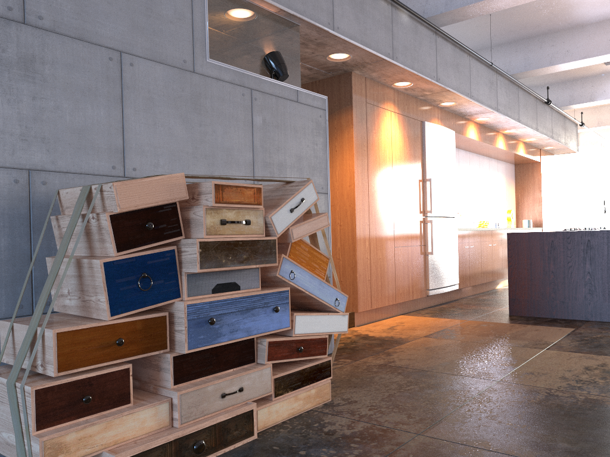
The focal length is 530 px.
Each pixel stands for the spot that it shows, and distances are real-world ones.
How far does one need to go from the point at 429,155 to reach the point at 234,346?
4930 mm

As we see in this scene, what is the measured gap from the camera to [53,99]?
2.62 m

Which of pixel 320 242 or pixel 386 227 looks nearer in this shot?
pixel 320 242

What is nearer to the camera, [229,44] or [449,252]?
[229,44]

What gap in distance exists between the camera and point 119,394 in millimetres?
2135

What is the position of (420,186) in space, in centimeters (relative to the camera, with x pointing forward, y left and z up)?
(678, -119, 69)

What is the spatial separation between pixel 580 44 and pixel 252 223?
7.10m

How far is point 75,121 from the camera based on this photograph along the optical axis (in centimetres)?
271

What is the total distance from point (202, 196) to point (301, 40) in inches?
108

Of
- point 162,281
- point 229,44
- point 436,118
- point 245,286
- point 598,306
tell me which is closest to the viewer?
point 162,281

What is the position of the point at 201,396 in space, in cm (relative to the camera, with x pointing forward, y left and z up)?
(236, 56, -70)

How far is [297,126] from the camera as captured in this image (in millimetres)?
4102

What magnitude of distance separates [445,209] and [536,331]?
252cm

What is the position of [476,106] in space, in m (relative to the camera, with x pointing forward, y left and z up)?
(7.29, -2.06, 1.84)

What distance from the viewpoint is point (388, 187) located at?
20.1 feet

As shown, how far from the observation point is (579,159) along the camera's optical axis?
1583cm

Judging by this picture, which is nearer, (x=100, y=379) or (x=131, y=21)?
(x=100, y=379)

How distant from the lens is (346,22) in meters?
4.66

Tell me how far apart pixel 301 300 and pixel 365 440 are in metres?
0.96

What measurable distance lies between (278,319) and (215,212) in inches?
27.8

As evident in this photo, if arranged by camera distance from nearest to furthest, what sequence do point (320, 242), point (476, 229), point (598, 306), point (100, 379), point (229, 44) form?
point (100, 379), point (229, 44), point (320, 242), point (598, 306), point (476, 229)

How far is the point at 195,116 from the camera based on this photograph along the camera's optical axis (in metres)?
3.32

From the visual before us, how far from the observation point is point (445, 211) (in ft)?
23.6
